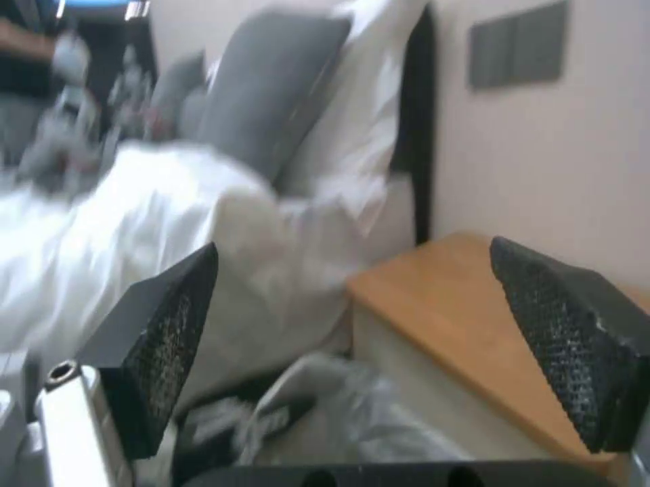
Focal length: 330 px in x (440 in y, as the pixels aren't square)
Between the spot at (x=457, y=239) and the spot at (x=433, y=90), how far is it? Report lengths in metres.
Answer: 0.263 metres
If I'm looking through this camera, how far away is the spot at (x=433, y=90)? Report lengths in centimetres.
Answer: 74.8 centimetres
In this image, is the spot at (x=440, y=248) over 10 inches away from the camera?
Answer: Yes
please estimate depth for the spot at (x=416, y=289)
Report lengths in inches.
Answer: 21.4 inches
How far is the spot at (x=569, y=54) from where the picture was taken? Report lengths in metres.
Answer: 0.530 metres
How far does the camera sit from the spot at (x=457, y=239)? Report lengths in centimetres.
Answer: 70.6 centimetres
